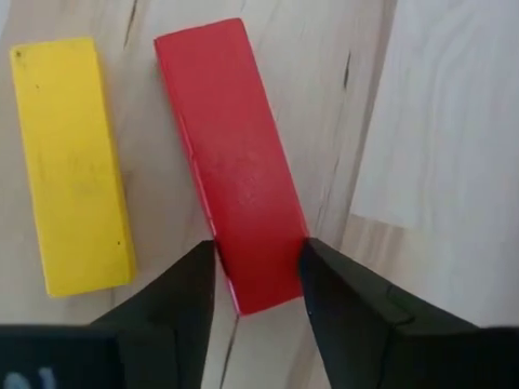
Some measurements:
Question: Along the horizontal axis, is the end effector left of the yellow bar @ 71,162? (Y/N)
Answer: N.

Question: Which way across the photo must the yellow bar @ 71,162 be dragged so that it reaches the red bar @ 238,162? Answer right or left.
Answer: right

